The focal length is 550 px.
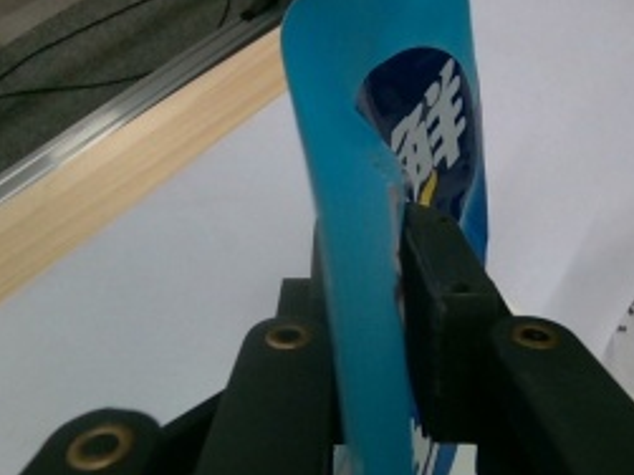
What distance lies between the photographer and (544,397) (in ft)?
0.200

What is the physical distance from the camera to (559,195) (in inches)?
14.60

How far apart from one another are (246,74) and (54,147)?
36.70 inches

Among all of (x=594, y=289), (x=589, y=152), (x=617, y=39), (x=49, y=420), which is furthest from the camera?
(x=617, y=39)

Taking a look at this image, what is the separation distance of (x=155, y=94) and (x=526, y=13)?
998 millimetres

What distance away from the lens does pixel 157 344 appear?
30.7cm

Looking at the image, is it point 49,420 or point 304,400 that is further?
point 49,420

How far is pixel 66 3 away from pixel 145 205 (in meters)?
1.382

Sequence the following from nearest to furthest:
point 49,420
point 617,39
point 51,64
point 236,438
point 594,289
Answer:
point 236,438 < point 49,420 < point 594,289 < point 617,39 < point 51,64

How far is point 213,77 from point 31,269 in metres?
0.200

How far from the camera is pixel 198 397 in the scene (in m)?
0.294

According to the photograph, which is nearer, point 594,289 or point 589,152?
point 594,289

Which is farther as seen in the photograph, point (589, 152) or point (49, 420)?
point (589, 152)

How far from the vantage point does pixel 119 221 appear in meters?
0.345

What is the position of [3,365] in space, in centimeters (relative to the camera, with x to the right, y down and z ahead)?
(-16.7, 6.8, 29.7)

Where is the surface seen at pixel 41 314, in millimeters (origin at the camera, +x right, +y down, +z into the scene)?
(-154, 43, 312)

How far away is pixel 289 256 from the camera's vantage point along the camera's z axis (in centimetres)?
33.7

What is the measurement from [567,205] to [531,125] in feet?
0.239

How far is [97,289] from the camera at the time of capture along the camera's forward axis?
0.322 m

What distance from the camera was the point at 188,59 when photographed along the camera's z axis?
137.0cm

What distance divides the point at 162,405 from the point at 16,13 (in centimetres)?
149.4

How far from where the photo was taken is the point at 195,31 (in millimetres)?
1439

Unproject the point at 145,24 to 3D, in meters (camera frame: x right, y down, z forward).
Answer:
(-0.456, -0.568, 1.440)
